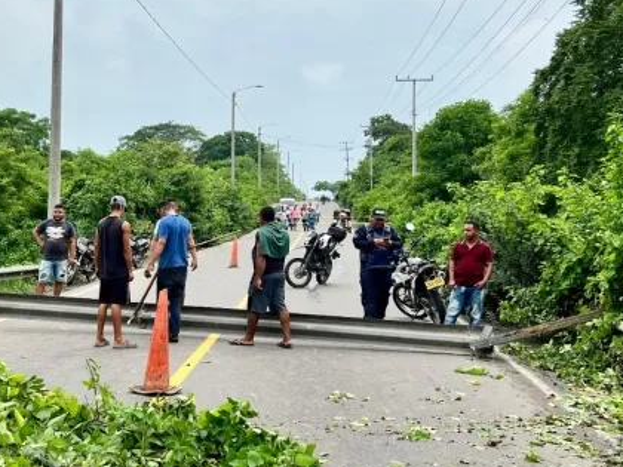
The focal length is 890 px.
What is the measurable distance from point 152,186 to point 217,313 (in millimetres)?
24112

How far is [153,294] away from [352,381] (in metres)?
7.61

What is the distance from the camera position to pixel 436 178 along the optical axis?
4703 cm

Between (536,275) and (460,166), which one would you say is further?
(460,166)

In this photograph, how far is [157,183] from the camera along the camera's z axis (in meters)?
36.5

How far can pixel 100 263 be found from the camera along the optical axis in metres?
10.5

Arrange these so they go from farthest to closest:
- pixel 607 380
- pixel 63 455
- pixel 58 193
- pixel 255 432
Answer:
pixel 58 193
pixel 607 380
pixel 255 432
pixel 63 455

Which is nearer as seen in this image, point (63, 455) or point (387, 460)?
point (63, 455)

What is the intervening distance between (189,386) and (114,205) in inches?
118

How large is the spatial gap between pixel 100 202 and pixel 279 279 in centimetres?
1996

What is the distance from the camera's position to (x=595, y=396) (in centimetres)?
922

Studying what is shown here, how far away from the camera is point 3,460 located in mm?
4893

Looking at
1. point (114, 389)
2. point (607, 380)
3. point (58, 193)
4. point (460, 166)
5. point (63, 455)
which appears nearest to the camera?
point (63, 455)

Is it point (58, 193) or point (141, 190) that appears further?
point (141, 190)

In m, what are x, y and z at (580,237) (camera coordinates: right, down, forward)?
(3.53, 0.06, 12.16)

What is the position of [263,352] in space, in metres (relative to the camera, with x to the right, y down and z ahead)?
(-0.60, 1.46, 10.93)

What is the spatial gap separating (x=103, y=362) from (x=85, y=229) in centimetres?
2039

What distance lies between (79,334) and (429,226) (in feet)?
46.7

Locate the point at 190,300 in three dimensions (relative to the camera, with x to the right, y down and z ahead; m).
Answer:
(-2.44, 1.35, 17.79)

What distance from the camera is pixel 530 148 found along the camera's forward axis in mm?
37386

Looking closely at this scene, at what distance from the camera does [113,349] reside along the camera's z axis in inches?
413

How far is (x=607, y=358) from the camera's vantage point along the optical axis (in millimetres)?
10335

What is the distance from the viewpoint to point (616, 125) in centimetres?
1323
